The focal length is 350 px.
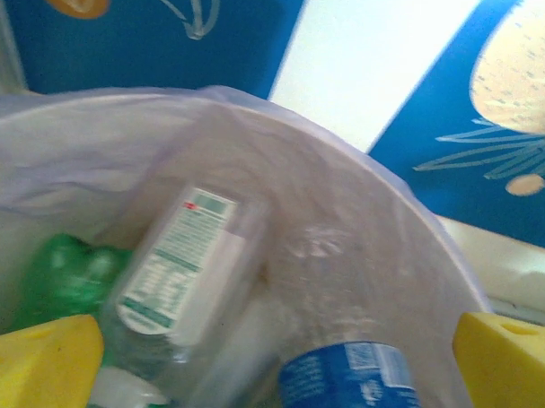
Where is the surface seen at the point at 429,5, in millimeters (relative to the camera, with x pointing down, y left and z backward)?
(-155, -122, -272)

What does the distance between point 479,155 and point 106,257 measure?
37.5cm

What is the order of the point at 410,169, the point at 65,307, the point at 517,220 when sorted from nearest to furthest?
the point at 65,307 < the point at 410,169 < the point at 517,220

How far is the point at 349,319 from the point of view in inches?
6.82

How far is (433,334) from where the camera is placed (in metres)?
0.187

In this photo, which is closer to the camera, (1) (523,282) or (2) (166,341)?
(2) (166,341)

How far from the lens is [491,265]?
1.760 feet

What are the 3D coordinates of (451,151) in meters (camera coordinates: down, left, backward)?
(-0.057, -0.194, -0.381)

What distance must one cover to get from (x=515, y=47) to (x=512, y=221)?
25.0 centimetres

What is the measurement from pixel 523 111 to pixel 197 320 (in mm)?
350

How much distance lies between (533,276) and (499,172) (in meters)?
0.259

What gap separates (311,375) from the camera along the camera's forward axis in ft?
0.505

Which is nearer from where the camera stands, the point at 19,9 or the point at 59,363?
the point at 59,363

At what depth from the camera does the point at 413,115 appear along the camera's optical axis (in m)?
0.351

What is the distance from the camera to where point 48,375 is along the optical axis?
0.074 m

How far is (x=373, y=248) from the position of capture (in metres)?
0.216

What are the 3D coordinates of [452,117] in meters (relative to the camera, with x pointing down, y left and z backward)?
(-0.086, -0.179, -0.347)

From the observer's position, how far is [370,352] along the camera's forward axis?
15.5 cm

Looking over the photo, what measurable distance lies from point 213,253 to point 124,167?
0.226ft

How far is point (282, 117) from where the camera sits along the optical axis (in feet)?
0.651

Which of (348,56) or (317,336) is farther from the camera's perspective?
(348,56)

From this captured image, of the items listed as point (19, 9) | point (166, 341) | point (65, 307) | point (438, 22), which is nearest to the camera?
point (166, 341)

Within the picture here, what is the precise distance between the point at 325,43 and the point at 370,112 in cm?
8.6
